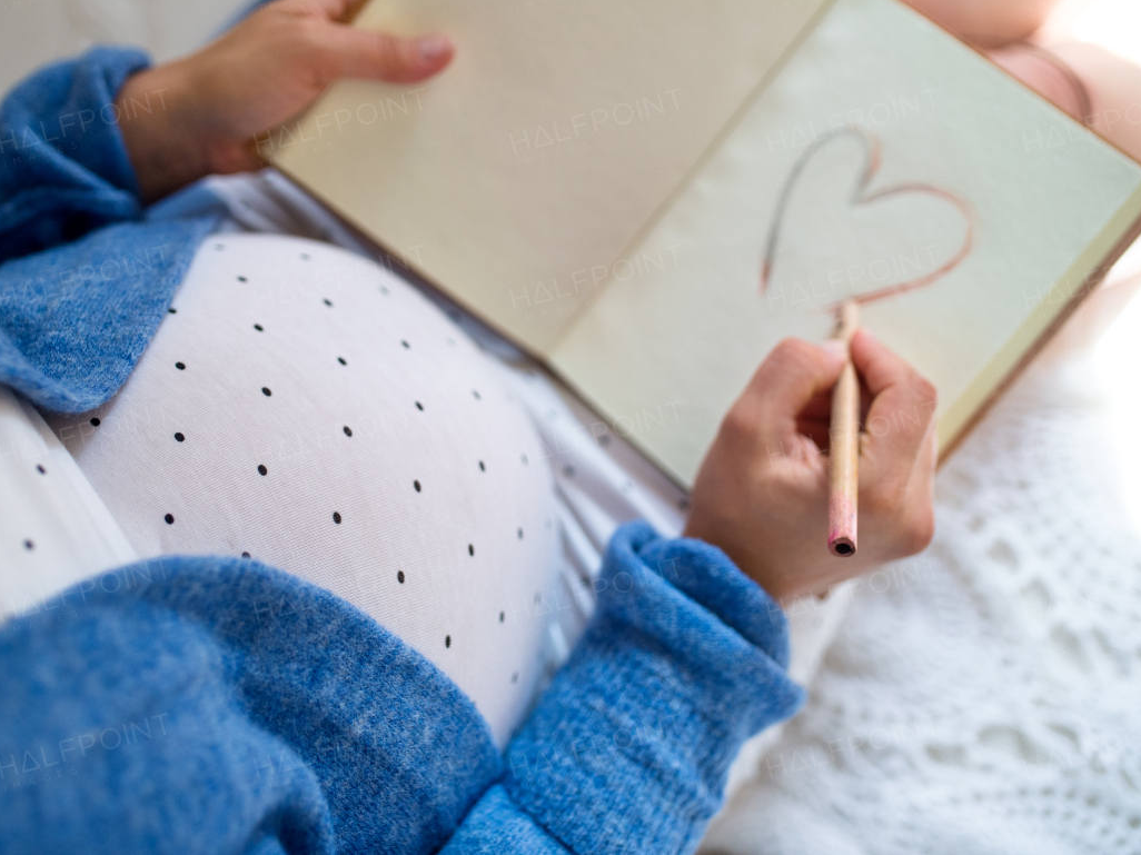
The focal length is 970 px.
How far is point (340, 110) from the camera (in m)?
0.458
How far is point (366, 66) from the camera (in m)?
0.441
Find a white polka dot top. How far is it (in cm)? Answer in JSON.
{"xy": [339, 456], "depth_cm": 35.7}
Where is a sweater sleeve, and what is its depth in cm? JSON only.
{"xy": [644, 708], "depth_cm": 38.0}
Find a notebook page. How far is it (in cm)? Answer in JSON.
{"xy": [856, 229], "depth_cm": 43.6}
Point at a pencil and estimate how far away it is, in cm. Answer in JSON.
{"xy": [843, 447], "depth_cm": 35.3}
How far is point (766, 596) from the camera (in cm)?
38.8
